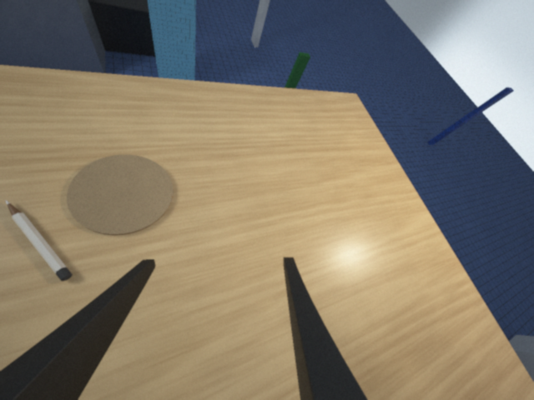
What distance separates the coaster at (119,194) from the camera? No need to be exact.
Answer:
About 9 inches from the camera.
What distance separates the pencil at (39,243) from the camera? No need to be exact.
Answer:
About 7 inches from the camera.
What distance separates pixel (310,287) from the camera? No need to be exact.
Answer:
About 10 inches from the camera.
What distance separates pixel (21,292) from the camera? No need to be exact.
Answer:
About 7 inches from the camera.
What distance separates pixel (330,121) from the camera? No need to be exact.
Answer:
About 16 inches from the camera.
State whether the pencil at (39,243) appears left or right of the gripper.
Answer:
Left, that's it.
